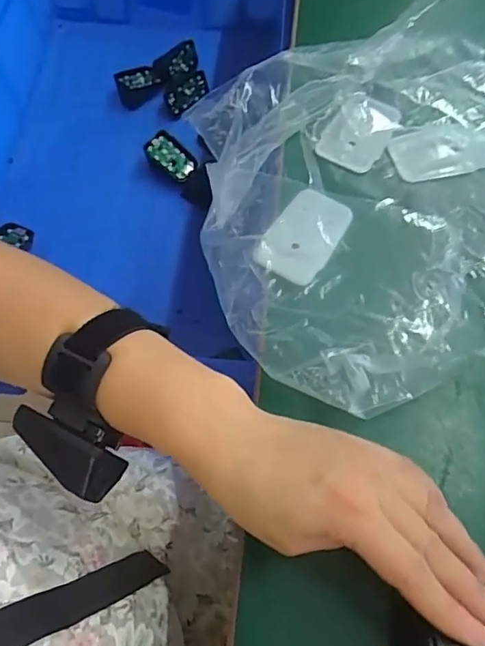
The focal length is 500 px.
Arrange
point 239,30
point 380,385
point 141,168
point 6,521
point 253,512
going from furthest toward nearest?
point 239,30 → point 141,168 → point 6,521 → point 380,385 → point 253,512

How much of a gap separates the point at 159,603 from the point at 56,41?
74.4cm

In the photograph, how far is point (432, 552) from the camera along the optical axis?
22.9 centimetres

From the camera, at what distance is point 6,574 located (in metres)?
0.28

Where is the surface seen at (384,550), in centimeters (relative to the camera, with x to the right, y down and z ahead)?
(6.2, 10.0, 21.9)

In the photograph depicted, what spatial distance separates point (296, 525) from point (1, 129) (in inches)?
26.13

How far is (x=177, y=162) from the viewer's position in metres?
0.64

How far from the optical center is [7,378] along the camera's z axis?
0.29 meters

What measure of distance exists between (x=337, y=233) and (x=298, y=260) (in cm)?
3.2

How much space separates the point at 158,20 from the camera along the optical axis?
764mm

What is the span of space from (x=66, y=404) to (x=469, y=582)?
0.714 feet

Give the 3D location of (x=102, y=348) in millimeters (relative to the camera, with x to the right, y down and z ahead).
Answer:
(-74, 13, 264)

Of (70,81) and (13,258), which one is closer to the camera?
(13,258)

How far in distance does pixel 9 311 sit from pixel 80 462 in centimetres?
9.4

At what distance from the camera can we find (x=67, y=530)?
33.9cm

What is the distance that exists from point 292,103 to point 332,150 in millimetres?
44

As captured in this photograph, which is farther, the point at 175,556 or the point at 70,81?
the point at 70,81

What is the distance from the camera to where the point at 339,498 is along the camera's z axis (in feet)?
0.72

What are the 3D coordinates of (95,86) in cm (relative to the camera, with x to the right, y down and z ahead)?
(-20.1, -32.4, 69.0)

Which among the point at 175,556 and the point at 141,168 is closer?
the point at 175,556

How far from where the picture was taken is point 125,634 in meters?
0.31

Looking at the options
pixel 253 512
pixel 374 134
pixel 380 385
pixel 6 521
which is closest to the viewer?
pixel 253 512

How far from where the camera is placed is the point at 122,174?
0.66m
